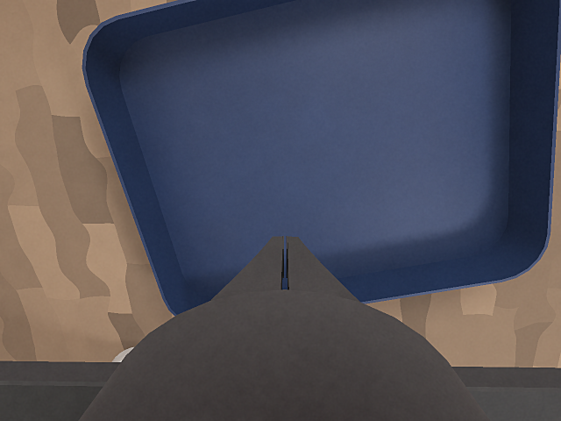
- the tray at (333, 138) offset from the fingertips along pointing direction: 103 millimetres.
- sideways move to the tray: 38 millimetres right.
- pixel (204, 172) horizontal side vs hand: Left.
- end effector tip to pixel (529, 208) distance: 203 millimetres.
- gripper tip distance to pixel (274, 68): 145 millimetres.
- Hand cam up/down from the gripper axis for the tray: Up.
